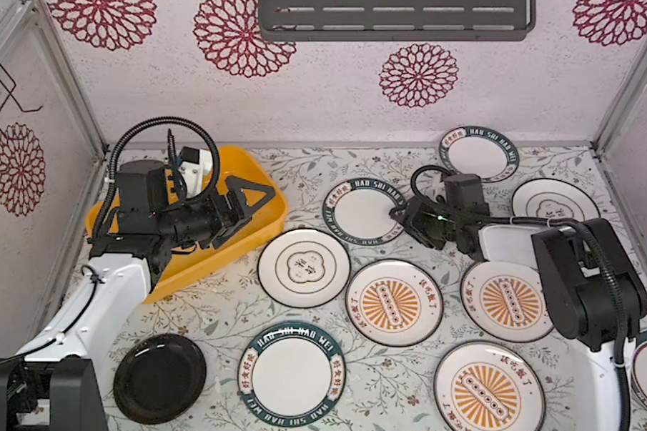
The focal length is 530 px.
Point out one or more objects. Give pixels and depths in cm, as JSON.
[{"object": "large green-rim lettered plate", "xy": [290, 374], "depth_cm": 89.3}, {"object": "black plate", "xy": [161, 375], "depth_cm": 88.3}, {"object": "medium orange sunburst plate", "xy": [395, 303], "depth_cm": 97.7}]
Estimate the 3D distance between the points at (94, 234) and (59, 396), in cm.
28.3
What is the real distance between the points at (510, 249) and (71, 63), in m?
0.930
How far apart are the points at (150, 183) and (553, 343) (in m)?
0.729
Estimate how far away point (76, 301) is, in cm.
53.7
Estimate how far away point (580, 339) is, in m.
0.601
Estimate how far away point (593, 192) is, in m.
1.163
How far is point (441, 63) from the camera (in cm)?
113.6
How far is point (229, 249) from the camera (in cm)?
97.8
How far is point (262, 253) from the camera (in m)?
1.033
